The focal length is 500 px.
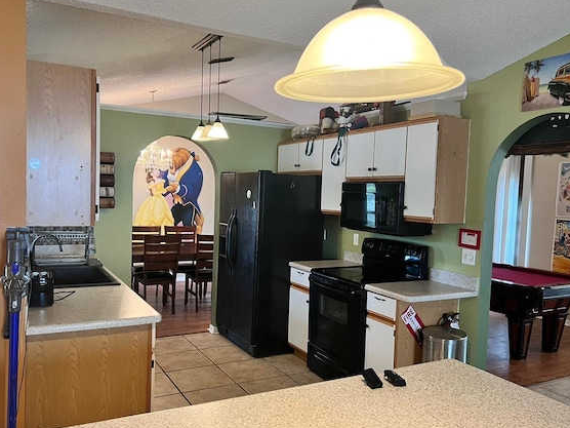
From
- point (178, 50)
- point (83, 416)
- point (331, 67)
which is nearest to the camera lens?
point (331, 67)

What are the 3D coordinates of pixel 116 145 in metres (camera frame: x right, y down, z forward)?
(-1.61, -0.66, 4.73)

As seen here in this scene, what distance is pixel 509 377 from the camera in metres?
4.24

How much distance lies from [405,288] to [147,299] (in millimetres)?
4301

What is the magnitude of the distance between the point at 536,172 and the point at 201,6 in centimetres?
577

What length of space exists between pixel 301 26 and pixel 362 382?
1735 millimetres

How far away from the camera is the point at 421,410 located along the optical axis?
1.47m

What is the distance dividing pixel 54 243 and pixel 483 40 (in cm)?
297

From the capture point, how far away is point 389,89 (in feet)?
4.59

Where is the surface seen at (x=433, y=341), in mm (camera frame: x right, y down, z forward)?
(954, 820, 3228)

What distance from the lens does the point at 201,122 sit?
15.8 ft

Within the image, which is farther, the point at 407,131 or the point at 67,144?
the point at 407,131

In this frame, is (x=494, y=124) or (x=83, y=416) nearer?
(x=83, y=416)

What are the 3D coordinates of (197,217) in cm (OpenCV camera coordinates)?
(-145, 5, 820)

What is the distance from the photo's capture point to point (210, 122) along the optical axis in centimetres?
465

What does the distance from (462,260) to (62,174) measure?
2728 mm

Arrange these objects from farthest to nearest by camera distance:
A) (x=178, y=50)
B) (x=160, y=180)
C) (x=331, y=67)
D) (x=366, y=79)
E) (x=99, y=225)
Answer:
(x=160, y=180) → (x=99, y=225) → (x=178, y=50) → (x=366, y=79) → (x=331, y=67)

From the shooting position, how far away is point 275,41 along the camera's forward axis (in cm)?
262

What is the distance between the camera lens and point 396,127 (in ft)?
12.4

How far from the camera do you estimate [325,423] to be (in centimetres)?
136

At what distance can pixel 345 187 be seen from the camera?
13.8 feet

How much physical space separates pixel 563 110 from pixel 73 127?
2749 millimetres

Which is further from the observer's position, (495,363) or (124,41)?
(495,363)
